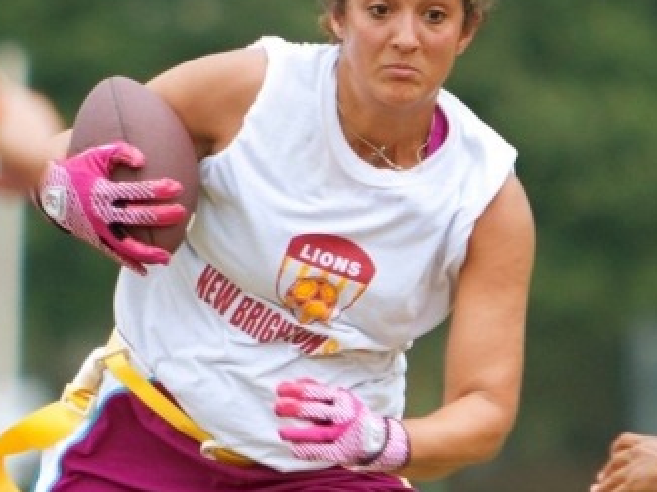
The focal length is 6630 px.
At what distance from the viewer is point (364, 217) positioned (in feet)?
39.7

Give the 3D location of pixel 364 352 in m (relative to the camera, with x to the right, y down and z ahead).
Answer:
(0.07, 0.20, 12.31)

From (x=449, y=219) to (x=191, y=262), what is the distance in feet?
1.63

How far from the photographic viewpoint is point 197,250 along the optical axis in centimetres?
1223

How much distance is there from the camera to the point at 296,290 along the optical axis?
475 inches

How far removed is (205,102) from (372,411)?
2.27 ft

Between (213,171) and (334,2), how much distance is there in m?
0.52

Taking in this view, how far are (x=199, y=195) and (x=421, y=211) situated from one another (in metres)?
0.41

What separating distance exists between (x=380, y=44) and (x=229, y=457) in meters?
0.80

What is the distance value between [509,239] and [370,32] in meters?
0.46

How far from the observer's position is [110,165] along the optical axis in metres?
11.5

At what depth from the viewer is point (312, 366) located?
1220 cm

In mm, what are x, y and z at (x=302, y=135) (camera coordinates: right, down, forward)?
(-47, -203, 12198)

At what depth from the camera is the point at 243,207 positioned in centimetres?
1208

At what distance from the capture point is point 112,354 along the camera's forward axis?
12.6m

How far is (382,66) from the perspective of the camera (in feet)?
39.5

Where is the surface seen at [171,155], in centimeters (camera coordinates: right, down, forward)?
(-28, -16, 1171)

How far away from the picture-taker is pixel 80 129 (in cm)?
1203
